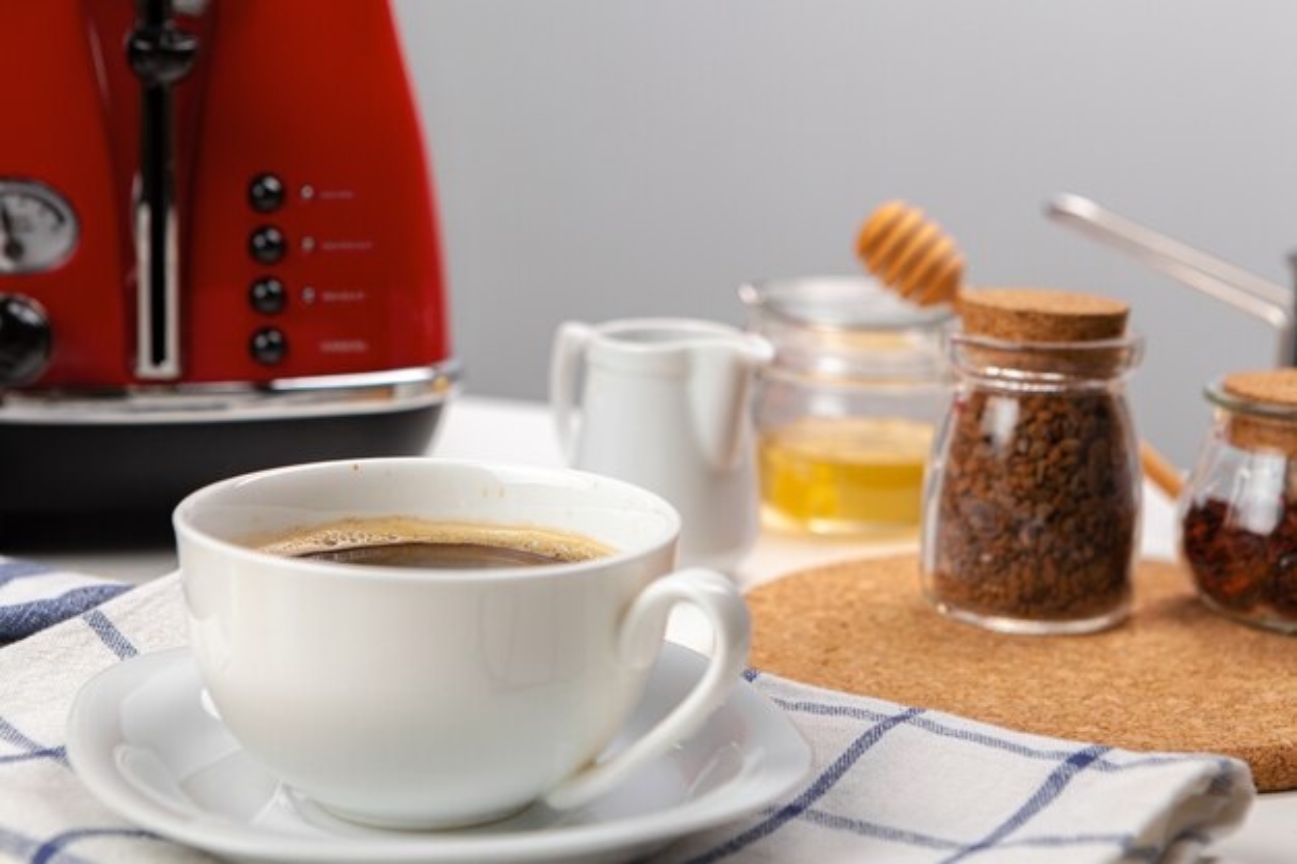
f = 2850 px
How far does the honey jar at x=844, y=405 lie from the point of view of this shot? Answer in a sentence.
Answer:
I'd say 980 mm.
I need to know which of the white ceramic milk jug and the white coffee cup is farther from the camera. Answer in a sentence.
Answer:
I think the white ceramic milk jug.
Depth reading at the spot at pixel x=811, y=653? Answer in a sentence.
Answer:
I'd estimate 809 mm.
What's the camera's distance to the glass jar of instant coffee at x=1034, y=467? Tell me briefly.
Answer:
Roughly 829 mm.
